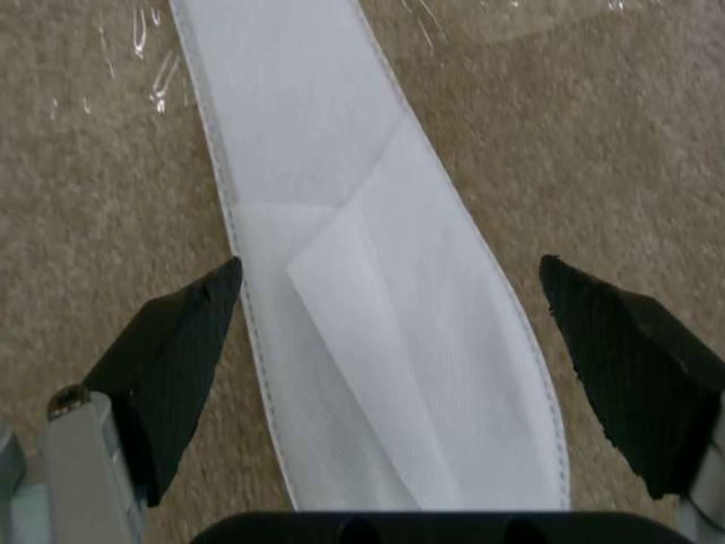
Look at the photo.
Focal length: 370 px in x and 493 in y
More than 7 inches between the camera and the point at x=675, y=412? No.
Okay, the point at x=628, y=82 versus the point at x=318, y=158: which one's closer to the camera? The point at x=318, y=158.
Distance of the insole at x=362, y=227 from camera < 12 inches? Yes.
From this vantage point, how far off is the point at x=121, y=139? Give it in inches. About 6.0 inches.
Quick sanity check: the point at x=168, y=100 more than 10 inches out from the camera? No.
What's the depth of the point at x=300, y=340 in this frame? Give it in inches. About 5.8 inches.
How far is the point at x=606, y=275 from where the picture was taken? Give it in inches. About 6.8 inches.
